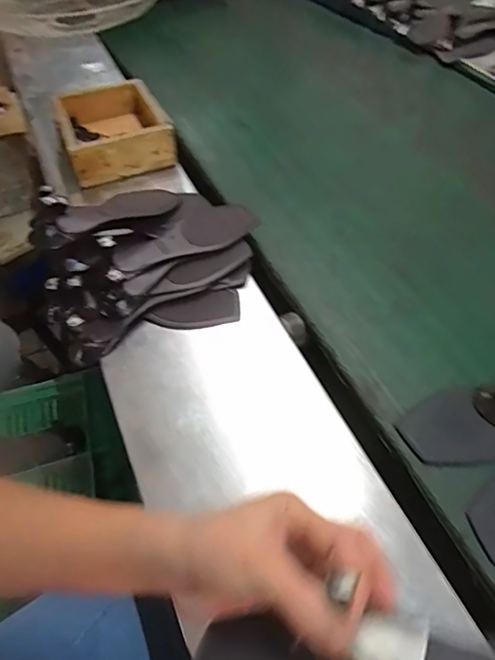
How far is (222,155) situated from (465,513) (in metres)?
0.634

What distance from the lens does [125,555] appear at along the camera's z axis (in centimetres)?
29.6

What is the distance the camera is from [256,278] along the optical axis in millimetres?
588

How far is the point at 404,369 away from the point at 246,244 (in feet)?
0.788

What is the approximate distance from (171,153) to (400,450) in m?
0.533

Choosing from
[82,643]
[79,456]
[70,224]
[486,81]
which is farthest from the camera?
[486,81]

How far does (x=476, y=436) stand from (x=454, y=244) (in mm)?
259

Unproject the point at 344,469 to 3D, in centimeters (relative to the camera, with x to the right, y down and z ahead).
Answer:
(8.6, 12.5, 43.0)

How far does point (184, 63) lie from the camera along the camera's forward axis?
120.9cm

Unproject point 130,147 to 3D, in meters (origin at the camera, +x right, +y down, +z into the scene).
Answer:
(-0.169, -0.263, 0.697)

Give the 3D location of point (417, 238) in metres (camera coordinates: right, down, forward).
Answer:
(0.217, -0.117, 0.624)

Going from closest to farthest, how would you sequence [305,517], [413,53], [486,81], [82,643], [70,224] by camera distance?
[305,517]
[82,643]
[70,224]
[486,81]
[413,53]

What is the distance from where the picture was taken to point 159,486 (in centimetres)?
42.4

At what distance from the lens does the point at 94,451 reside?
68.7 centimetres

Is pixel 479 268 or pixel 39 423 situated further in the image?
pixel 39 423

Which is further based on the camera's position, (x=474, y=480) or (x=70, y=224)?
(x=70, y=224)

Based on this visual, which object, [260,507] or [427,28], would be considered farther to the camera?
[427,28]

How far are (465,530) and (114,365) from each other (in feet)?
1.217

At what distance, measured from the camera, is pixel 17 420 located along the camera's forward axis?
2.396ft

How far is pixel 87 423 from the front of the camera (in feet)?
2.386

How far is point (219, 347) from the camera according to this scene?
0.513 metres

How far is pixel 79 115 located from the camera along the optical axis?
81.0 cm

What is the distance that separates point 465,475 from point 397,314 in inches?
7.53
